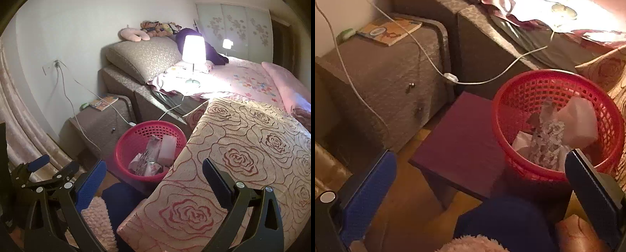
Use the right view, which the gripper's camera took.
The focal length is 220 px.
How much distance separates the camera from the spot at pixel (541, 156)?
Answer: About 313 millimeters.
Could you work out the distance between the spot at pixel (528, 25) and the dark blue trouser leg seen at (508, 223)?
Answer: It comes to 706 millimeters.
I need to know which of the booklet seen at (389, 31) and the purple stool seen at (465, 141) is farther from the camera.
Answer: I'd go with the booklet.
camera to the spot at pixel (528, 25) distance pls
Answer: Roughly 730 millimeters from the viewpoint.
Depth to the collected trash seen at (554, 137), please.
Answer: 311 millimeters.
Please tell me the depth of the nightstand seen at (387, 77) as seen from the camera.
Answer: Estimated at 676 millimeters.
